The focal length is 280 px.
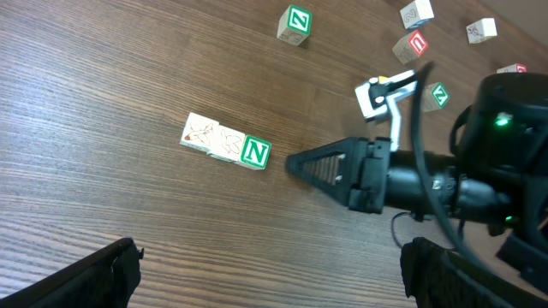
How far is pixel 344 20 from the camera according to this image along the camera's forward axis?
385 mm

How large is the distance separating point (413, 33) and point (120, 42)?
1.234 feet

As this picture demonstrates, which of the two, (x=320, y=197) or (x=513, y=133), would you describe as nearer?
(x=513, y=133)

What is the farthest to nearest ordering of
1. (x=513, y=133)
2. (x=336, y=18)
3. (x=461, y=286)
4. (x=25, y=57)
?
(x=336, y=18) → (x=25, y=57) → (x=513, y=133) → (x=461, y=286)

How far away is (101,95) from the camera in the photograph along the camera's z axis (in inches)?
10.61

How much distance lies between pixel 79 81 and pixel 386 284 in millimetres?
437

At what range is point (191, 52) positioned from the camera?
305mm

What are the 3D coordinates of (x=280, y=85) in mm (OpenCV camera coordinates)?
(8, -86, 341)

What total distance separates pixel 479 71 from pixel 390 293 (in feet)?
1.343

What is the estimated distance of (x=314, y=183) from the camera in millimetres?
280

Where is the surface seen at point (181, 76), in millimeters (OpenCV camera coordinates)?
(-99, -85, 299)

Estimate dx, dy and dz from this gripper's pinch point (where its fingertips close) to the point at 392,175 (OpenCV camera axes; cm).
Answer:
(10.4, -1.6, 14.5)

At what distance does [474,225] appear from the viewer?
0.453 meters

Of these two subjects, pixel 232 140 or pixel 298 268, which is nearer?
pixel 232 140

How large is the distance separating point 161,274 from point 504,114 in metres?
0.318

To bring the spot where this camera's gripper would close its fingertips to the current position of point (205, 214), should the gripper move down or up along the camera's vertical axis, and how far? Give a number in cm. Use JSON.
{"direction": "down", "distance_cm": 3.0}

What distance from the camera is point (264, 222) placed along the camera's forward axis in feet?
1.051

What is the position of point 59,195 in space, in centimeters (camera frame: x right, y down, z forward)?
(-19.6, 3.7, 25.1)

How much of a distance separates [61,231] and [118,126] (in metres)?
0.108

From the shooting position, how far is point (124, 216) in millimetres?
269

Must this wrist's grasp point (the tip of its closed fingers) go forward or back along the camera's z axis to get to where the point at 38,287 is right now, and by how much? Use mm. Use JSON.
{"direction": "back", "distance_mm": 34}

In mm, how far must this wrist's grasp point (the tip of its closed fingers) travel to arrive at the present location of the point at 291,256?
251

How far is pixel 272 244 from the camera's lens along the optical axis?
32.2 centimetres

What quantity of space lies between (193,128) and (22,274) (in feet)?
0.631

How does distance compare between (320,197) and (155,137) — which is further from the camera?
(320,197)

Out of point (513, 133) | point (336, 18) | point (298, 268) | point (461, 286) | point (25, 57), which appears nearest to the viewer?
point (461, 286)

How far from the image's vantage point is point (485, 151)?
0.202 metres
